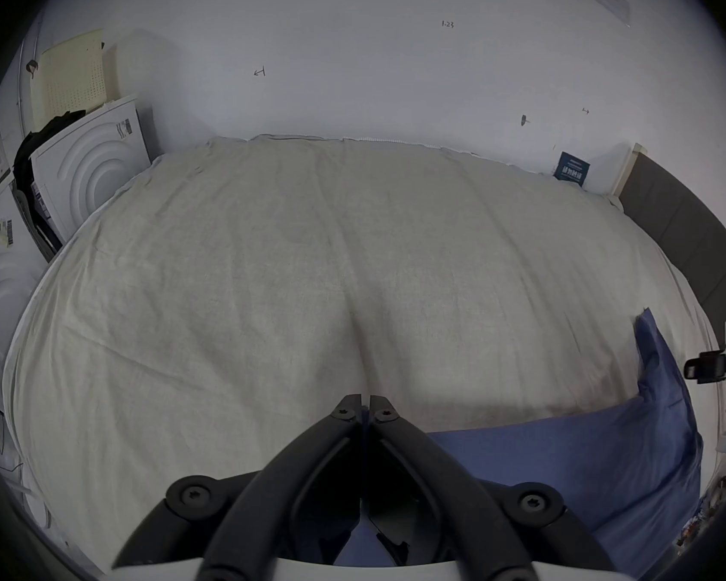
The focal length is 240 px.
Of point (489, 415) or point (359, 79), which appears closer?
point (489, 415)

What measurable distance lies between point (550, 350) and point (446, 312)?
13.7cm

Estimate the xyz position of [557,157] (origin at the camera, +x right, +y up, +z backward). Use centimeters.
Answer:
(78.3, 54.1, -68.0)

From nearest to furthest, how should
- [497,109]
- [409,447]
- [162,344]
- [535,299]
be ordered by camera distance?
[409,447] → [162,344] → [535,299] → [497,109]

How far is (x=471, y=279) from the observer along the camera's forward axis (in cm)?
28.6

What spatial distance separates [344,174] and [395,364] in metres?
0.404

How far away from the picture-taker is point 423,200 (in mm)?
412

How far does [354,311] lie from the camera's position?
0.815 feet

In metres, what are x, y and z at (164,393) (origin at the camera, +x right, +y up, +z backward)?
(-0.195, -0.101, -0.174)

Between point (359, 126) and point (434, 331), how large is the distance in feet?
2.671

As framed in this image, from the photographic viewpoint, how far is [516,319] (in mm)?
249

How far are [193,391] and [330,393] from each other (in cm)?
13.2

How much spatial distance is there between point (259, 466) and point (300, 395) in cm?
7.0

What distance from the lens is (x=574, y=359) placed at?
21.4 centimetres

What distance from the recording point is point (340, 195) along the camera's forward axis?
40.3 centimetres

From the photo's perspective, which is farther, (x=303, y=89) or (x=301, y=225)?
(x=303, y=89)

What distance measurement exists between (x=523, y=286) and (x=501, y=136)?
0.753 m

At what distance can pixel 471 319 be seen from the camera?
9.75 inches

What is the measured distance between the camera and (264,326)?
0.232 metres

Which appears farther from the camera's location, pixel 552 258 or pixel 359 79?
pixel 359 79

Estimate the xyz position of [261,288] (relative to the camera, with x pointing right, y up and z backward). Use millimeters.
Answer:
(-114, 2, -262)

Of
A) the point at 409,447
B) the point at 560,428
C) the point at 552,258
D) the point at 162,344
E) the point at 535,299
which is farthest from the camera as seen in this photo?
the point at 552,258

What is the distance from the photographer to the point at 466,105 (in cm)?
63.5
